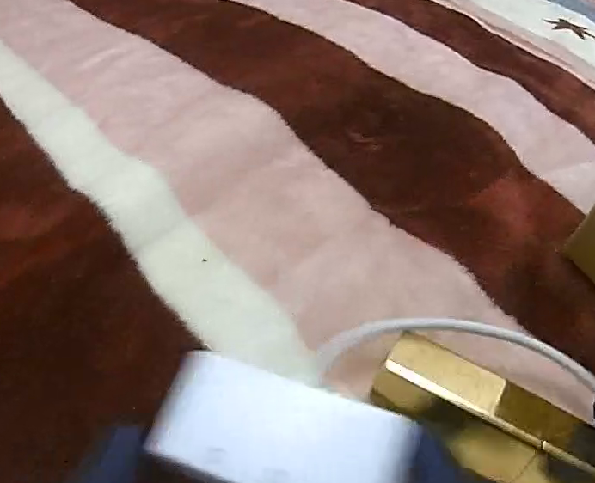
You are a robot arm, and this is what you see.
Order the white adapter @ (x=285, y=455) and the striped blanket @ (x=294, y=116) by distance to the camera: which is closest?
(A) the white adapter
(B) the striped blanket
(A)
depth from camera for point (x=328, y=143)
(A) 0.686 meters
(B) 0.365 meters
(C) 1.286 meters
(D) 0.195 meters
(D)
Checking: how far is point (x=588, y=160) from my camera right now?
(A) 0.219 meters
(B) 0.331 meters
(A)
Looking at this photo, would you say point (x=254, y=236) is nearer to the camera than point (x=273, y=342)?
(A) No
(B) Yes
(A)
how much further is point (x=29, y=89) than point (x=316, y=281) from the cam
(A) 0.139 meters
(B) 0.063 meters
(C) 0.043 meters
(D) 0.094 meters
(B)
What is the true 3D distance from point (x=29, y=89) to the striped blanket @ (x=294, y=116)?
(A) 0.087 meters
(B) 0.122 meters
(B)
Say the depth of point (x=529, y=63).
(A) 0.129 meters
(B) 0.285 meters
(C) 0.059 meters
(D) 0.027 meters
(B)
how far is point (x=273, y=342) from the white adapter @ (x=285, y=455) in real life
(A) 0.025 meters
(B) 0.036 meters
(B)
